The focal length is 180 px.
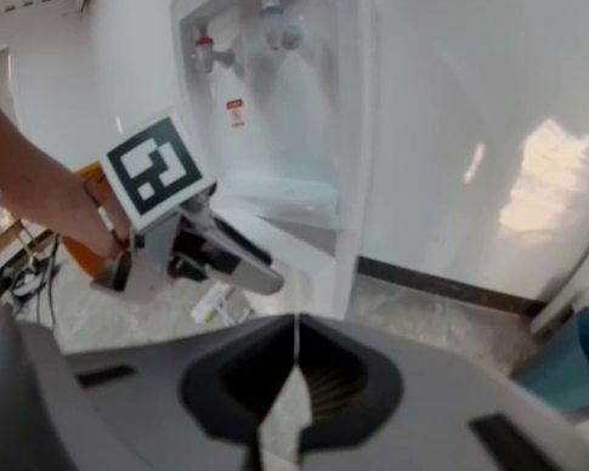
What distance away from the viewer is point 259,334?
0.081m

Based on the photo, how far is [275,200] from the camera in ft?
0.828

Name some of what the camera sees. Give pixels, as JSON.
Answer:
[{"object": "white water dispenser", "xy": [268, 103]}]

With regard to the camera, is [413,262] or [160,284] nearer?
[160,284]

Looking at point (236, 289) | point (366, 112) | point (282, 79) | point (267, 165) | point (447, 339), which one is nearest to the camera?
point (366, 112)

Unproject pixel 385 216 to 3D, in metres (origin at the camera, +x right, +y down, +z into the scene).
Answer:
(0.269, -0.054, 0.505)

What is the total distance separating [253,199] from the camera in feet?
0.906

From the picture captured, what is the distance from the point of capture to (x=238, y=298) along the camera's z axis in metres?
0.640

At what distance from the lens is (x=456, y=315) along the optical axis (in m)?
0.481

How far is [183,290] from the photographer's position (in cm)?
67.5

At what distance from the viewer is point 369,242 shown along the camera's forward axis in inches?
22.96

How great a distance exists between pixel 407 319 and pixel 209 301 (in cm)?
67.0

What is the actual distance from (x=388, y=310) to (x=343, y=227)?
45.9 centimetres

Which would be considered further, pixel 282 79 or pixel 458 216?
pixel 458 216

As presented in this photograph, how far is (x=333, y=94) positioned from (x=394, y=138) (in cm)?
28.5

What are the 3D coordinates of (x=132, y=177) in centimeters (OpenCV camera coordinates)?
(-10.5, -3.6, 9.3)

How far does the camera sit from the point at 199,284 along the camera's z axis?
0.699 meters

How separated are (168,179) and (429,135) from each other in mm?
495
